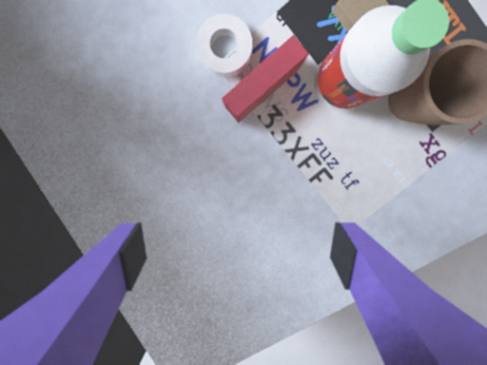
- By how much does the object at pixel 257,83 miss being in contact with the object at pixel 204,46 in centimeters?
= 2
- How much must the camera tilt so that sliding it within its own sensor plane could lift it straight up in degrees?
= 84
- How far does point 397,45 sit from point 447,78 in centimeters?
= 16
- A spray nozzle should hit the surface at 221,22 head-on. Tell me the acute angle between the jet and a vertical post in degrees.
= 0
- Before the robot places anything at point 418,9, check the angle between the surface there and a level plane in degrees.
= 0
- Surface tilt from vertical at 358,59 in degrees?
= 34
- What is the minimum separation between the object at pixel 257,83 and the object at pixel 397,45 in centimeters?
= 2
